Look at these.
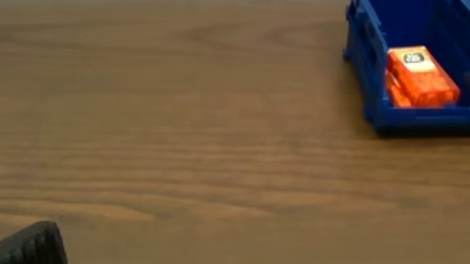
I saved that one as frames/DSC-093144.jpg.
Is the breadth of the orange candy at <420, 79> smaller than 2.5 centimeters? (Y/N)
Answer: N
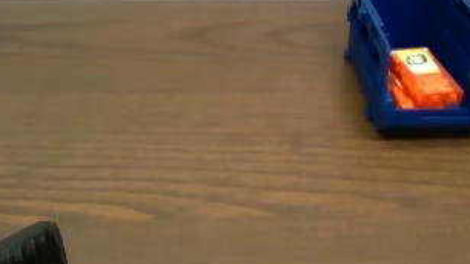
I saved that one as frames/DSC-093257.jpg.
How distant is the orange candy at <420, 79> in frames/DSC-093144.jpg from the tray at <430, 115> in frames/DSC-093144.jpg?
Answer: 3.1 centimeters
